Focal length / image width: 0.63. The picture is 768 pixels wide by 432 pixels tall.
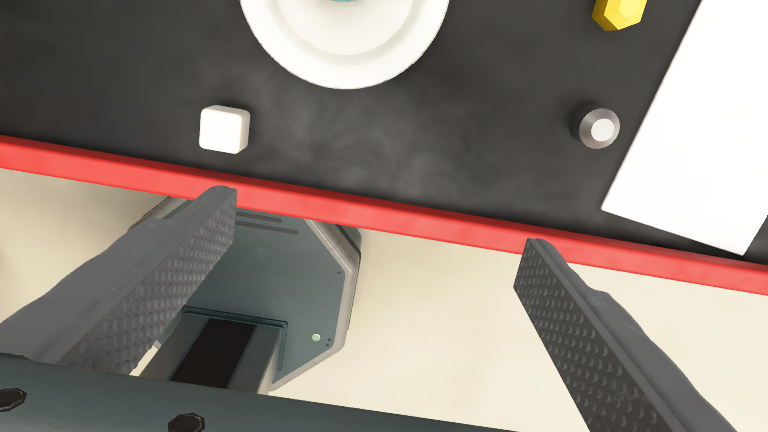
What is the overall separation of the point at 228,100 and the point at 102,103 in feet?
0.385

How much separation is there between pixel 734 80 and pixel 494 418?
1.417m

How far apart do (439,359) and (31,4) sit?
1.375m

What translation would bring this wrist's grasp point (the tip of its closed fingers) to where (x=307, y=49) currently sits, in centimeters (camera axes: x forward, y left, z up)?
(22.6, 6.5, 15.6)

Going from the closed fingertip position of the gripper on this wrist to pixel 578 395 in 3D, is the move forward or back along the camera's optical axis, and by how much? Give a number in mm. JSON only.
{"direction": "back", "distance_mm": 66}

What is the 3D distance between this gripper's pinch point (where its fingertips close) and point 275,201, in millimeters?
269

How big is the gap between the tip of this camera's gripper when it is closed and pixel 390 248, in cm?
122.7

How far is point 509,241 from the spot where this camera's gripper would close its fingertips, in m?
0.288

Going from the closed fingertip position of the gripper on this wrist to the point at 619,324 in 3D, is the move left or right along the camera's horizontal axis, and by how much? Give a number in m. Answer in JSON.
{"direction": "right", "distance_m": 0.070}

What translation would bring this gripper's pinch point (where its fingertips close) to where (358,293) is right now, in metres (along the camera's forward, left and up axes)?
(1.270, 0.075, -0.222)

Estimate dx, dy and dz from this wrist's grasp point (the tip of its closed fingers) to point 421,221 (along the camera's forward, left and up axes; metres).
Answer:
(0.255, -0.037, 0.005)

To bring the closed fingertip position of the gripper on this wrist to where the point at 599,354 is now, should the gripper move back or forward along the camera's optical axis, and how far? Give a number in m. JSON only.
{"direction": "back", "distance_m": 0.073}

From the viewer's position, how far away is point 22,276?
57.54 inches

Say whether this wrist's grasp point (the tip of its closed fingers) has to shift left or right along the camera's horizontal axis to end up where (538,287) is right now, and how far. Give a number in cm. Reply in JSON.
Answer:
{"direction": "right", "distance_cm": 6.0}

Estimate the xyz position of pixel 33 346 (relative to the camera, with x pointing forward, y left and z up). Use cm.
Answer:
(9.1, 6.5, -2.4)

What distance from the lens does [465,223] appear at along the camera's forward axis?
18.30 inches

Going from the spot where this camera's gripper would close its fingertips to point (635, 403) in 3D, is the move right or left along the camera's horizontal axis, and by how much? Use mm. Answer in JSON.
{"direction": "right", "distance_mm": 61}

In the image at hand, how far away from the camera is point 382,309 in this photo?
1.495 metres

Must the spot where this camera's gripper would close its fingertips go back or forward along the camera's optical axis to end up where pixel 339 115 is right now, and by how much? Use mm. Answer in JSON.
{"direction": "forward", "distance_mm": 254}

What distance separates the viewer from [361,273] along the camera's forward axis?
4.781 feet
